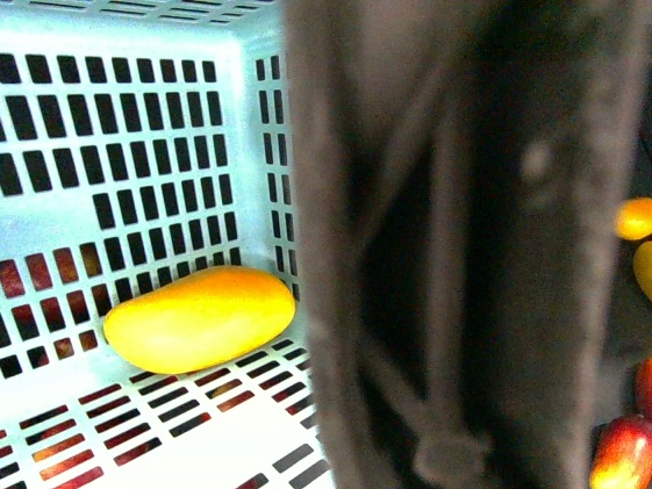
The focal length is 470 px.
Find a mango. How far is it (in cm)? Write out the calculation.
Pixel: (215, 314)
Edges: (119, 355), (284, 285)
Apparent size = √((284 - 119)² + (355 - 285)²) = 179 px
True size ≈ 10.6 cm
Depth = focal length × true size / apparent size = 470 × 10.6 / 179 = 27.8 cm
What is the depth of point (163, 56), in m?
0.267
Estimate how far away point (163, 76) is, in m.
0.271
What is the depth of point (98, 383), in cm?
28.2
